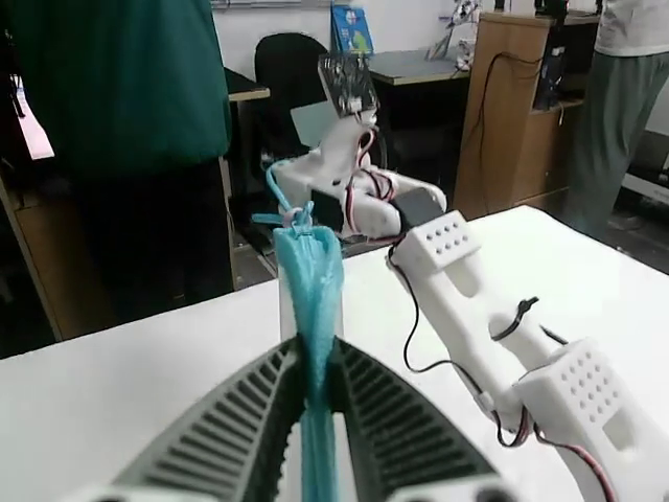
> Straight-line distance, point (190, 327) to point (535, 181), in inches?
Roughly 67.9 in.
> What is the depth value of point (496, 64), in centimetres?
Roughly 182.4 cm.
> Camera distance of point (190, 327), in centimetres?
Roughly 60.1 cm.
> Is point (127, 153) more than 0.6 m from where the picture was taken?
Yep.
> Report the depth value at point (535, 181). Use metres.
Roughly 1.946 m.
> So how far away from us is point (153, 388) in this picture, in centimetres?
Roughly 51.4 cm.
